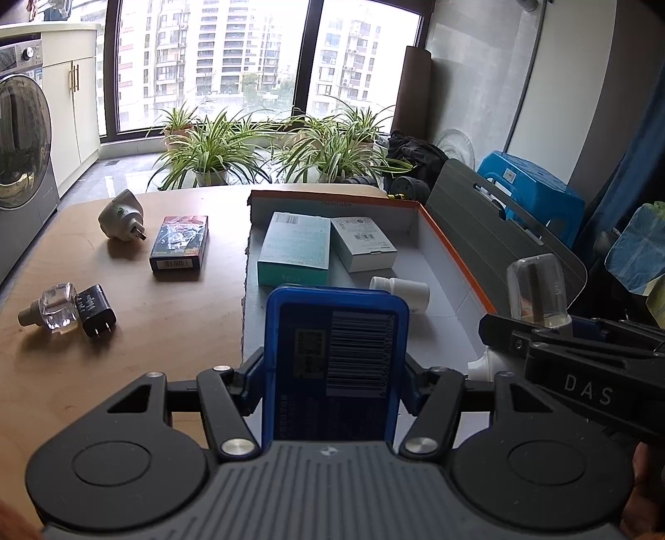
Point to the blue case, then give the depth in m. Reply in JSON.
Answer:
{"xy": [333, 362], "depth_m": 0.116}

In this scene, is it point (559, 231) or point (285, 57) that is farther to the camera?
point (285, 57)

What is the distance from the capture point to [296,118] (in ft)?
5.199

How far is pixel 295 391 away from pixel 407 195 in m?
1.210

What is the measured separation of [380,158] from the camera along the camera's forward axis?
1260 mm

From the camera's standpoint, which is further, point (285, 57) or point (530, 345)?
point (285, 57)

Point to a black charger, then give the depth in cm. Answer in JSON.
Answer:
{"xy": [99, 310], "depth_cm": 22.4}

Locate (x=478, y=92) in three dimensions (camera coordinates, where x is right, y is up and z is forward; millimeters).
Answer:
(733, 959, 1205)

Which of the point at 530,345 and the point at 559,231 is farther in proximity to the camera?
the point at 559,231

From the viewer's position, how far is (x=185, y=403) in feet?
0.287

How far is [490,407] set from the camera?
0.285 ft

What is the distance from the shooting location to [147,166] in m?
1.411

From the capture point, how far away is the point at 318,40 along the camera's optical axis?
1.427 meters

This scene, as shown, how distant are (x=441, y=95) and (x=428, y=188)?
77.0 centimetres

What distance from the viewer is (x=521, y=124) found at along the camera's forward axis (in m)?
1.006

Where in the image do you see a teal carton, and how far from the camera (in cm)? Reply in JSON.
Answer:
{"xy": [295, 254], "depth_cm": 30.8}

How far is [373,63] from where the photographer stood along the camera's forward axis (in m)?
1.588

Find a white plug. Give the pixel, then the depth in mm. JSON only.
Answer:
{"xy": [121, 220], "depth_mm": 310}

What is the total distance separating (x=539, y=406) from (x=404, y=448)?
45mm

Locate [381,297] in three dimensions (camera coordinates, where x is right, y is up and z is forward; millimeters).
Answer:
(19, -5, 118)

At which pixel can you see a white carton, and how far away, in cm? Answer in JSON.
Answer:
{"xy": [364, 245], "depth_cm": 34.6}

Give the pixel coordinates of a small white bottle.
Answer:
[401, 291]

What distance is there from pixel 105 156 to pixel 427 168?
6.137ft
